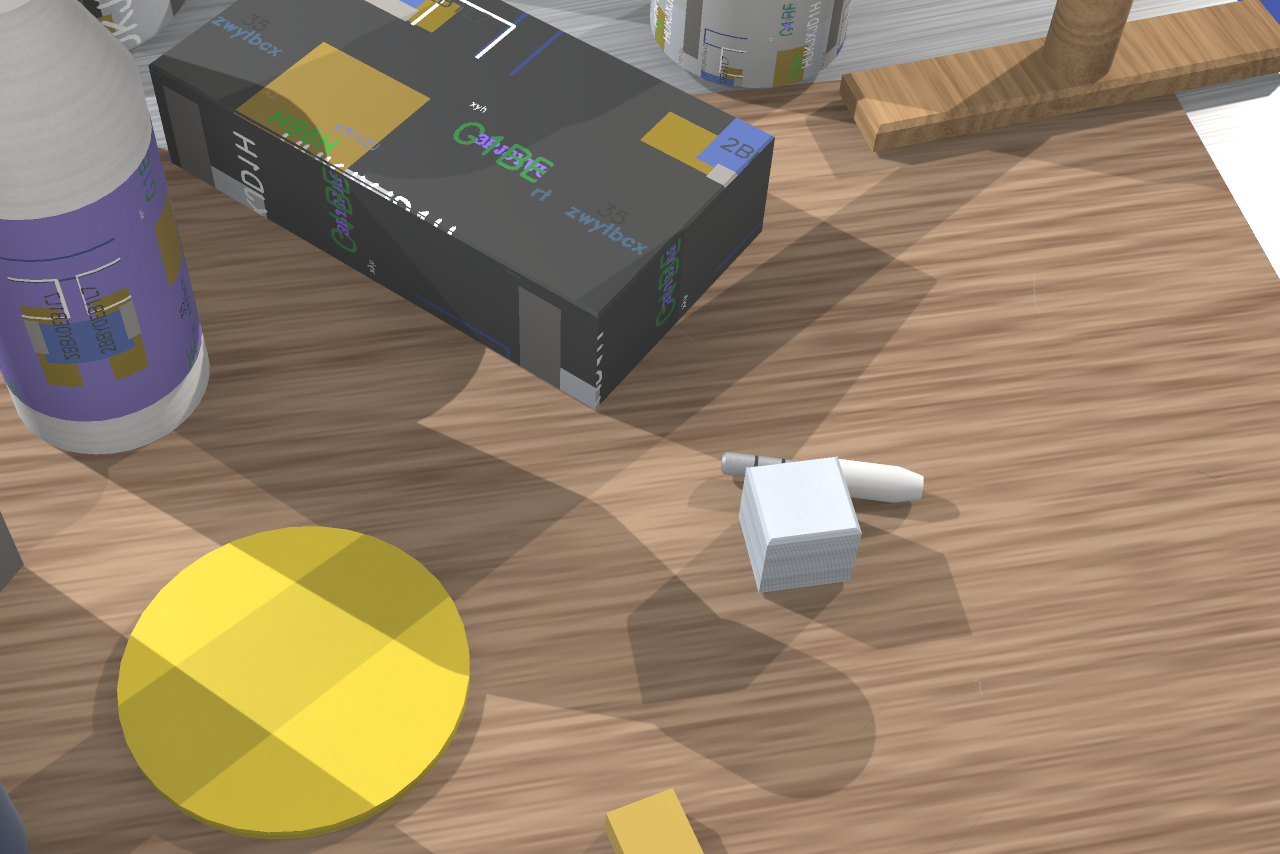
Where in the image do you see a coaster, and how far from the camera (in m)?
(294, 682), 0.433 m

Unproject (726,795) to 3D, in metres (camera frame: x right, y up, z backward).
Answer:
(0.021, -0.091, -0.423)

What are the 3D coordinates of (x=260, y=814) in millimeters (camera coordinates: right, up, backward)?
(-91, -93, -411)

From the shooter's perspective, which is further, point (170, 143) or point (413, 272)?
point (170, 143)

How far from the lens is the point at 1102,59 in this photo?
0.569m

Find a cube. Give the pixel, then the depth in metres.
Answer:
(799,524), 0.443 metres

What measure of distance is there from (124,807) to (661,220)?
21.2cm

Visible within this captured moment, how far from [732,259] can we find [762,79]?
3.05 inches

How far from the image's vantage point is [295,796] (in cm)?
41.4

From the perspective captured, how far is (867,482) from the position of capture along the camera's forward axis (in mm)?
473

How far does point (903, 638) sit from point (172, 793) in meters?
0.190

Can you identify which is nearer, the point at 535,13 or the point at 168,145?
the point at 168,145

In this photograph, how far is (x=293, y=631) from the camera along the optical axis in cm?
44.2

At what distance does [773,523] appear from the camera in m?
0.443

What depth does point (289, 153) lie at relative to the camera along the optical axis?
1.647 feet

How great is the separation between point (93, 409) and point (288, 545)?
0.065 m

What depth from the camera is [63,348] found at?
1.451ft

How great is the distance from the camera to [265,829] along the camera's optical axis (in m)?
0.408
